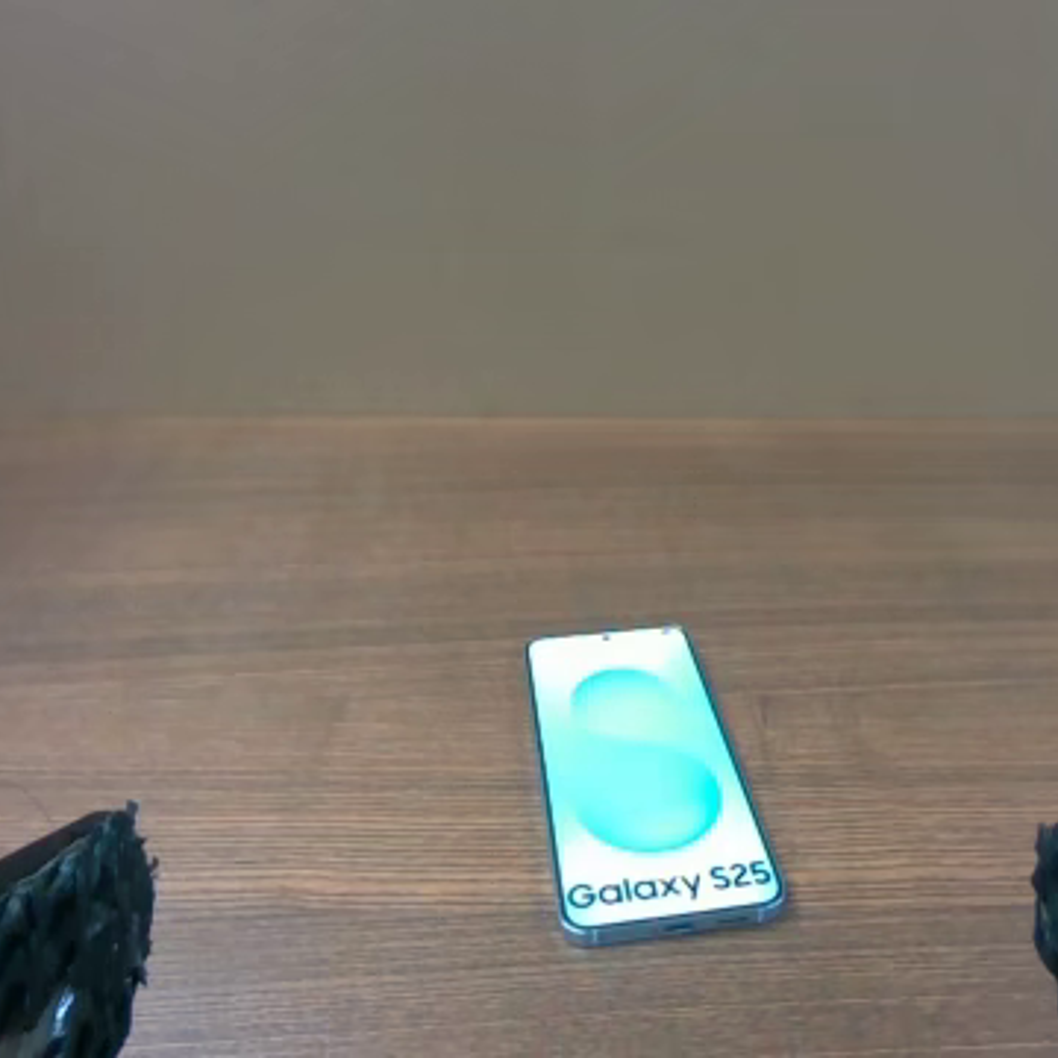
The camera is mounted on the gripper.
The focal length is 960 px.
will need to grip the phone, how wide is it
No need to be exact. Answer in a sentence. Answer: Side to side, the width of the phone is about 0.07 meters.
